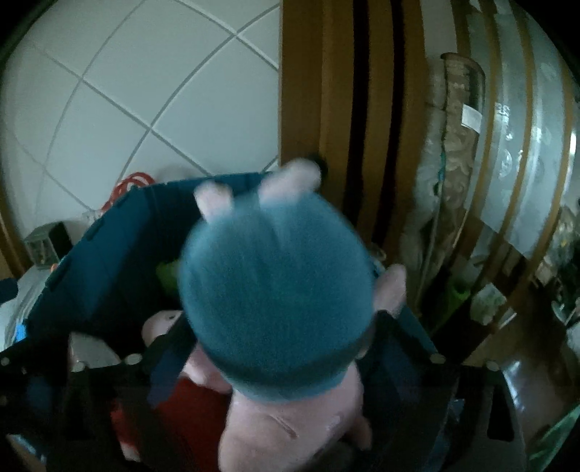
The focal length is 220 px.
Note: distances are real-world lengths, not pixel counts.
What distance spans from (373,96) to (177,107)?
0.611m

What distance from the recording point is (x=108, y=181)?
61.3 centimetres

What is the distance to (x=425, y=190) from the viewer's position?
711mm

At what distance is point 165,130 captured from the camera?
0.585 m

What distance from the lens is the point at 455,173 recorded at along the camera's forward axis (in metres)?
0.674

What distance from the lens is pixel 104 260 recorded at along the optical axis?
28.6 centimetres

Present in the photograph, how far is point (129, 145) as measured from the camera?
0.571 metres

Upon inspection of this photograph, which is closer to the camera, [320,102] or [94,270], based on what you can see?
[94,270]

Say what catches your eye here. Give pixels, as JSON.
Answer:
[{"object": "blue outfit", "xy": [275, 290]}]

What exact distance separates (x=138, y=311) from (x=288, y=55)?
2.420ft

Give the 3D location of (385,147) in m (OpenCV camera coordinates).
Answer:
(0.316, -0.323, 0.619)

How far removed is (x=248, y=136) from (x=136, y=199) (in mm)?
411

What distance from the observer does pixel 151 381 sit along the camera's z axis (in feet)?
0.201

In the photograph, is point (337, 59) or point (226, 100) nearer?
point (337, 59)

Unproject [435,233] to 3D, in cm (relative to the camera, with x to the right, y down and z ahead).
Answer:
(63.8, -6.4, 80.8)

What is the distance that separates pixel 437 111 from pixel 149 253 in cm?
105.0

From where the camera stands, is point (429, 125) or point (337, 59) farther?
point (429, 125)

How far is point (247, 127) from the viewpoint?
64.5 centimetres
